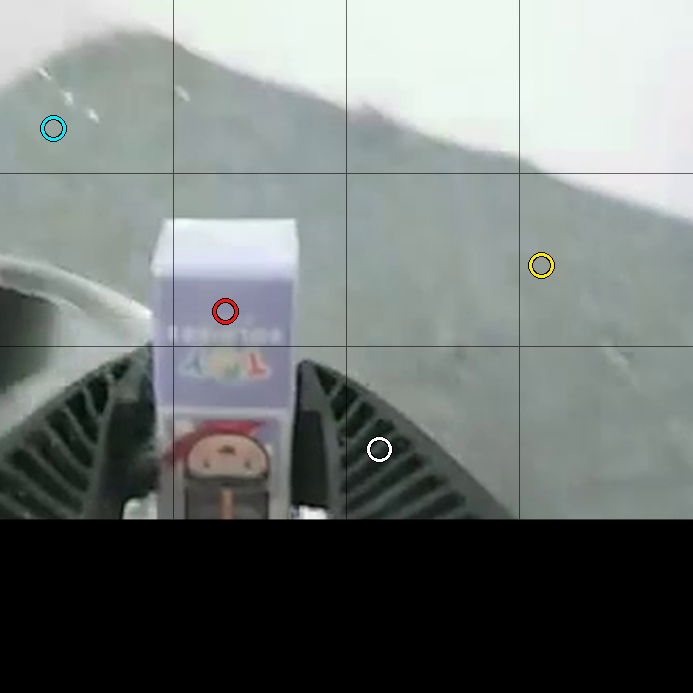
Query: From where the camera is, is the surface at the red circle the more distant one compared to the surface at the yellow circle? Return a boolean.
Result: False
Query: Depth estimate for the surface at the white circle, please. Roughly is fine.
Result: 0.11 m
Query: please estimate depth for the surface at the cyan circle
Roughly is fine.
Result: 0.62 m
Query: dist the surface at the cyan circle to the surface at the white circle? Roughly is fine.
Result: 0.57 m
